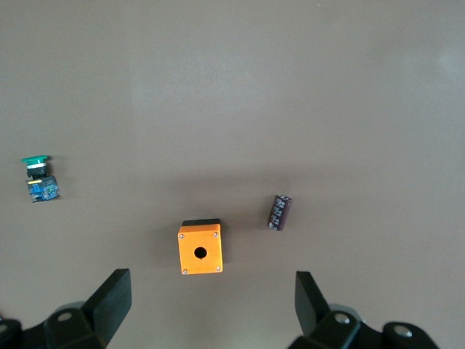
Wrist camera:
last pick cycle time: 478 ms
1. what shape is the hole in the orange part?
It's round.
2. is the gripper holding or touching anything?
No, there's nothing between the fingers and they aren't touching any of the objects.
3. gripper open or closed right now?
It's open, with a wide gap between the two fingers.
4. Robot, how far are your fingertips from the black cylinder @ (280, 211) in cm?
~36.2 centimeters.
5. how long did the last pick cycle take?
The last pick cycle took 478 ms.
